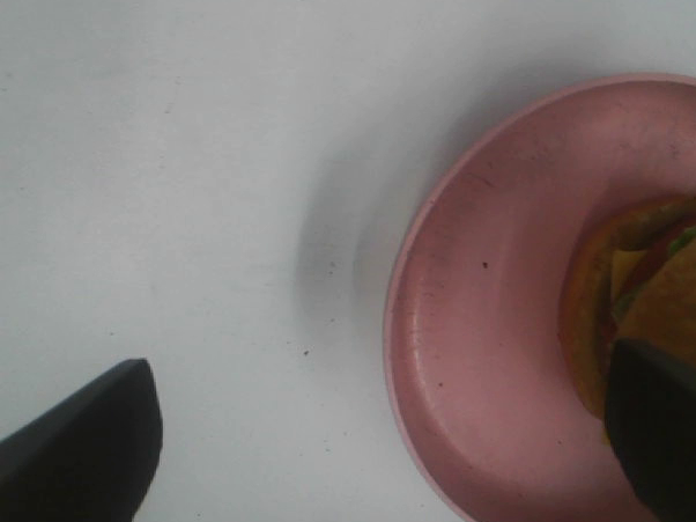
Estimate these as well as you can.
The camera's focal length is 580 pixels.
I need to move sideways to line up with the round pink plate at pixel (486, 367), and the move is 54 millimetres right.
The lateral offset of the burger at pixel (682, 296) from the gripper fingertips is 102 millimetres right.
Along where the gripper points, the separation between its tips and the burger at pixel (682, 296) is 66 millimetres.
